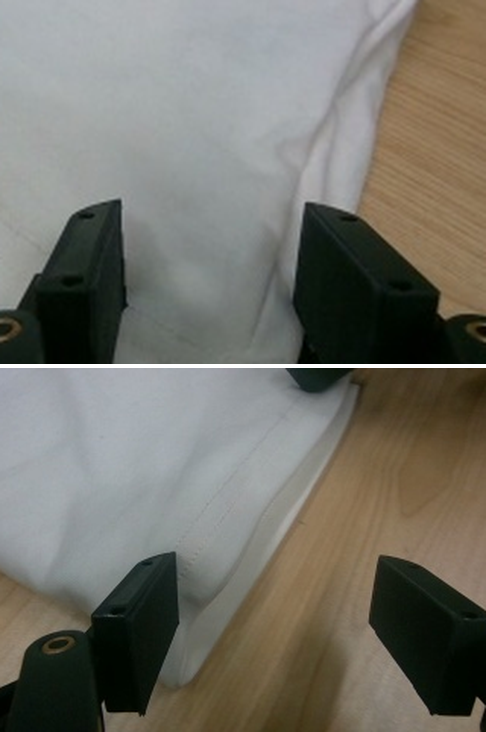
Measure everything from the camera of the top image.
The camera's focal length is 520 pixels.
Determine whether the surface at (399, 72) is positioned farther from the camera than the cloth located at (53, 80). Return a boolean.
true
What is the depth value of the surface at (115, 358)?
Roughly 8.8 centimeters.
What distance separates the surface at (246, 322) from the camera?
Approximately 9.5 centimeters.
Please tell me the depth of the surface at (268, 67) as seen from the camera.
14.1 centimeters or so.
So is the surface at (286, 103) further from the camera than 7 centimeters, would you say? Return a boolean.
true
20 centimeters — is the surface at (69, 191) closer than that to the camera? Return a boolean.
true
